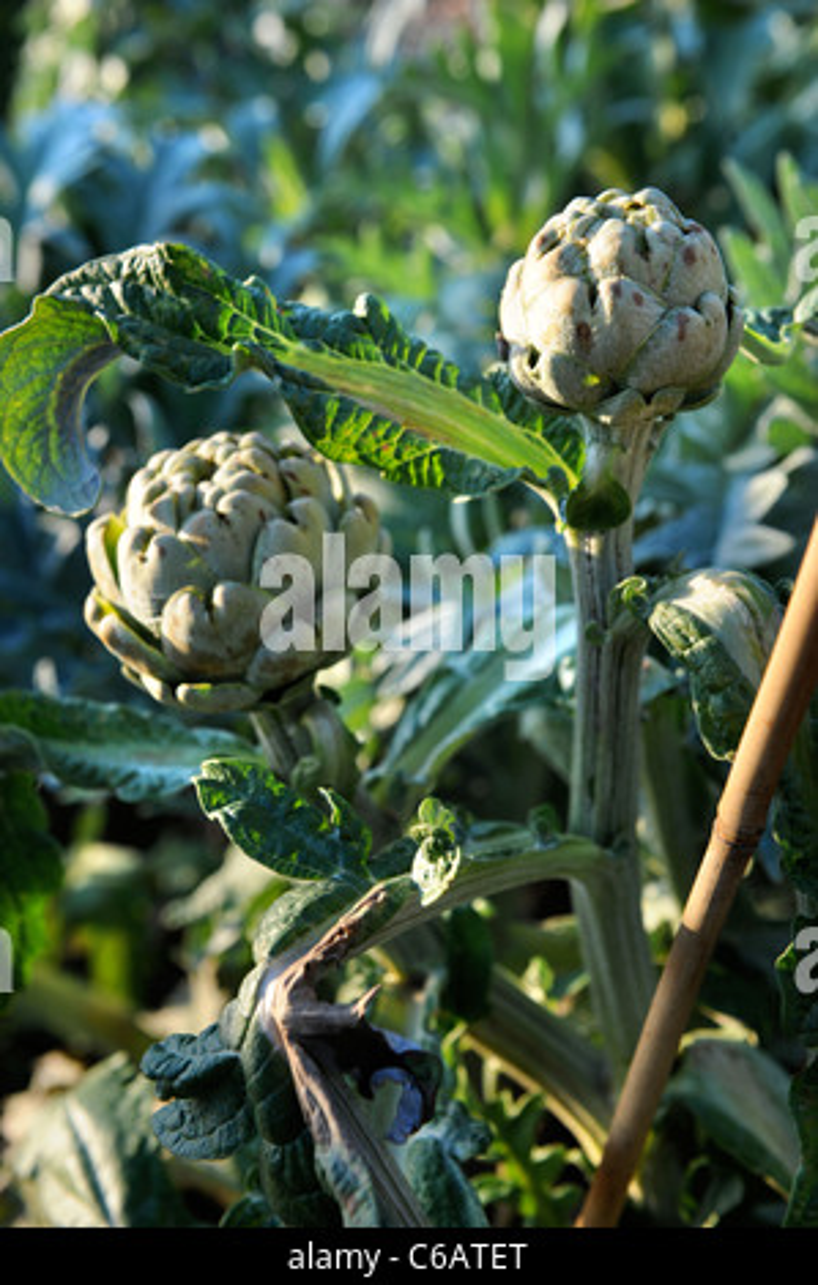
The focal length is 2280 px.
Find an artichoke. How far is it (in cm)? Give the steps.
Location: (217, 567)
Edge pixels: (135, 679), (307, 452)
Apparent size = √((307 - 135)² + (679 - 452)²) = 285 px
Physical size ≈ 8.7 cm
Distance from the camera = focal length × physical size / apparent size = 2280 × 8.7 / 285 = 69.6 cm
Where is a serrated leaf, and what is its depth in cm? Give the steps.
Location: (285, 824)
Edge pixels: (198, 777), (367, 870)
Apparent size = √((367 - 198)² + (870 - 777)²) = 193 px
Physical size ≈ 5.6 cm
Distance from the camera = focal length × physical size / apparent size = 2280 × 5.6 / 193 = 66.2 cm
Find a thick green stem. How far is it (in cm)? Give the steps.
Location: (611, 758)
Edge pixels: (605, 430), (616, 1070)
Apparent size = √((616 - 605)² + (1070 - 430)²) = 640 px
Physical size ≈ 19.9 cm
Distance from the camera = focal length × physical size / apparent size = 2280 × 19.9 / 640 = 70.9 cm
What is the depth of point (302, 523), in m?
0.70
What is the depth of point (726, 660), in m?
0.62
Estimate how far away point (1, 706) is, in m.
0.77
